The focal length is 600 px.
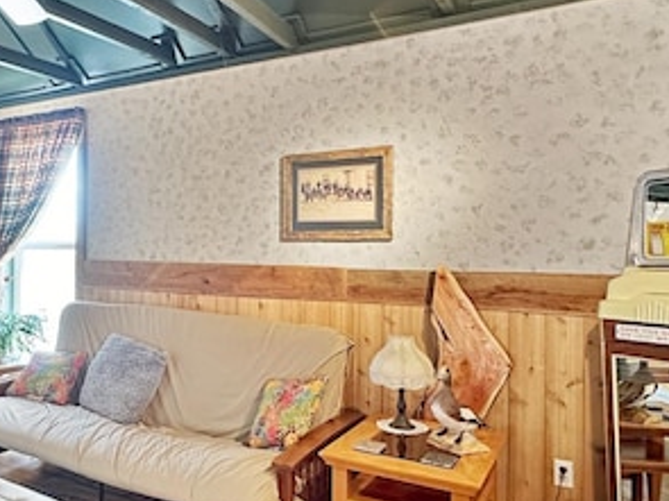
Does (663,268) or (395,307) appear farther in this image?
(395,307)

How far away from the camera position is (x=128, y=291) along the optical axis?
395 cm

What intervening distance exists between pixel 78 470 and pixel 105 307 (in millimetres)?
1166

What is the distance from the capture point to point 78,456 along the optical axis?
2827mm

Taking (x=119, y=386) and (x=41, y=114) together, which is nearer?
(x=119, y=386)

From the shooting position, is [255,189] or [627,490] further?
[255,189]

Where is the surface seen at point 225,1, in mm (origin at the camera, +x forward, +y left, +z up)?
(2617, 502, 1133)

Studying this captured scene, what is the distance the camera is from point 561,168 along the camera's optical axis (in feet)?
9.85

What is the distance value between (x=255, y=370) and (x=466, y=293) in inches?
44.2

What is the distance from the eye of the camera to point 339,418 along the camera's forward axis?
123 inches

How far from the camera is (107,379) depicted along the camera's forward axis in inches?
131

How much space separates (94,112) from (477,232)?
2689 mm

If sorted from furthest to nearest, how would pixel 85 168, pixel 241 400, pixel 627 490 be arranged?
pixel 85 168
pixel 241 400
pixel 627 490

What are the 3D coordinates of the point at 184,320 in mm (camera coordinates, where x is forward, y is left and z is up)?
(3510, 911, -417)

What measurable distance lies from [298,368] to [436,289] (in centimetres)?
79

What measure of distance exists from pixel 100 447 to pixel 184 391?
23.6 inches

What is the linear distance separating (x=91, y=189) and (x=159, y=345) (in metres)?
1.35

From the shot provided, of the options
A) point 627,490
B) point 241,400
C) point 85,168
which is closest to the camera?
point 627,490

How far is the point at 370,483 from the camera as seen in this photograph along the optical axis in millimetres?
2872

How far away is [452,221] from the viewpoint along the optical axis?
3.19 metres

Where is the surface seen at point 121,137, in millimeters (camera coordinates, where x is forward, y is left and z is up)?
(3936, 1496, 793)

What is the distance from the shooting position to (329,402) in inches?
123

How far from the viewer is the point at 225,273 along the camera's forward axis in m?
3.68
